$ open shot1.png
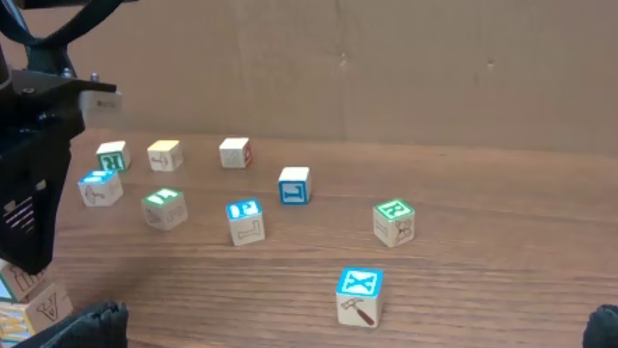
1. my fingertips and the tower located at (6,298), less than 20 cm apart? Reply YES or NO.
NO.
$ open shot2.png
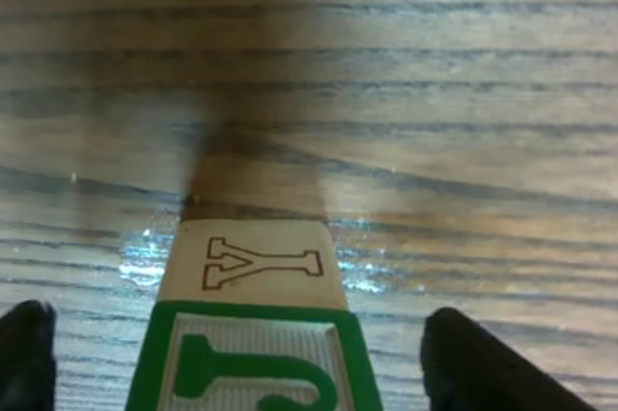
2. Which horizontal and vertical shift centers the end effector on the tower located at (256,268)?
0.1 cm to the right, then 1.1 cm up.
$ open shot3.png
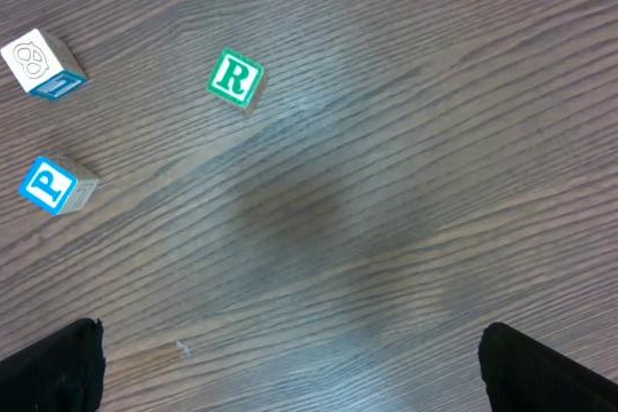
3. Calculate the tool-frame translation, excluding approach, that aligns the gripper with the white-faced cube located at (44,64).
16.5 cm to the left, then 5.5 cm up.
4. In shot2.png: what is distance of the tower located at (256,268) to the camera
Roughly 9.4 cm.
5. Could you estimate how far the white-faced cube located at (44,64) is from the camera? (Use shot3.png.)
Roughly 23.3 cm.
